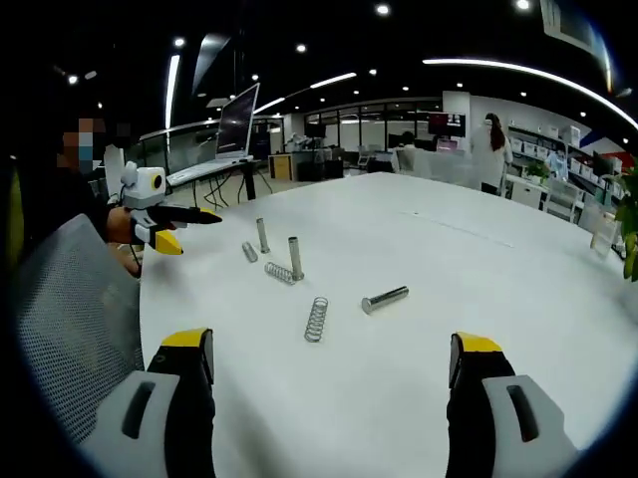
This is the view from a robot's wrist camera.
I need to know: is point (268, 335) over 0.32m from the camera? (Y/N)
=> N
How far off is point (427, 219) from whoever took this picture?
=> approximately 45.6cm
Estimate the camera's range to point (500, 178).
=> approximately 158.9cm
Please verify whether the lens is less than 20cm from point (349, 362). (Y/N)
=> Y
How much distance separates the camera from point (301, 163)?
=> approximately 495.0cm
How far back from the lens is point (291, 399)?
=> approximately 12.8cm
